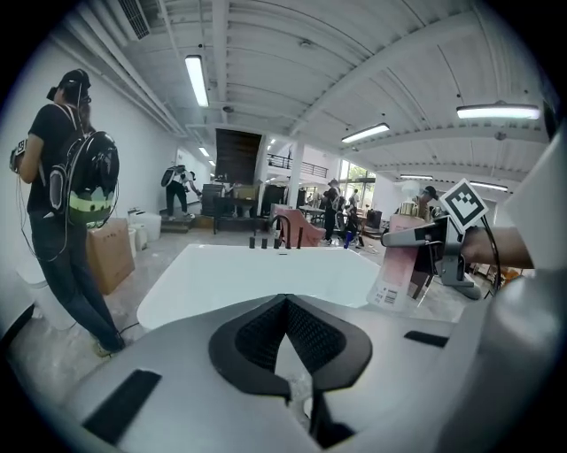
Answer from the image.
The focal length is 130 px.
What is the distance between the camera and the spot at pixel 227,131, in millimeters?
3239 millimeters
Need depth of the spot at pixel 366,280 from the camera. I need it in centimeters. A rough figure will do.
106 centimeters
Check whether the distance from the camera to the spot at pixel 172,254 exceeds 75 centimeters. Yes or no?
yes
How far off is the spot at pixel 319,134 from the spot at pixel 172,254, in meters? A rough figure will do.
4.45 meters
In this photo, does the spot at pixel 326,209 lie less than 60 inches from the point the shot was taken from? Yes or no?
no
